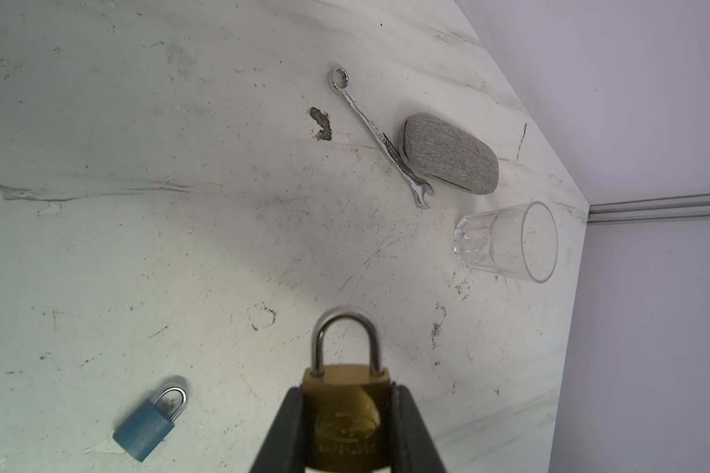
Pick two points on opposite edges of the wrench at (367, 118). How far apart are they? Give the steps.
Physical span ≈ 16.7 cm
Opposite edges: (332, 69), (426, 199)
Apparent span = √((426 − 332)² + (199 − 69)²) = 160 px
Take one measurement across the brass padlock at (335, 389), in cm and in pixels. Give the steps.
Physical span ≈ 2.2 cm
Opposite edges: (302, 390), (391, 389)
Apparent span = √((391 − 302)² + (390 − 389)²) = 89 px
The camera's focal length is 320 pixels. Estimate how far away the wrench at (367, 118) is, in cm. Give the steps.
Depth = focal length × physical span ÷ apparent span = 320 × 16.7 ÷ 160 = 33.4 cm
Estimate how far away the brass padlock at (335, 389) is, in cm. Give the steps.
Depth = focal length × physical span ÷ apparent span = 320 × 2.2 ÷ 89 = 7.9 cm
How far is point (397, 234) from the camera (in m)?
0.353
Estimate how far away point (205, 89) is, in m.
0.246
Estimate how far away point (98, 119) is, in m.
0.208
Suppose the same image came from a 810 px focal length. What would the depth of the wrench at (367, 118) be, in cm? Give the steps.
Depth = focal length × physical span ÷ apparent span = 810 × 16.7 ÷ 160 = 84.5 cm
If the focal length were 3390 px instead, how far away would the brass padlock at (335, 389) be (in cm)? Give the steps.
Depth = focal length × physical span ÷ apparent span = 3390 × 2.2 ÷ 89 = 83.8 cm
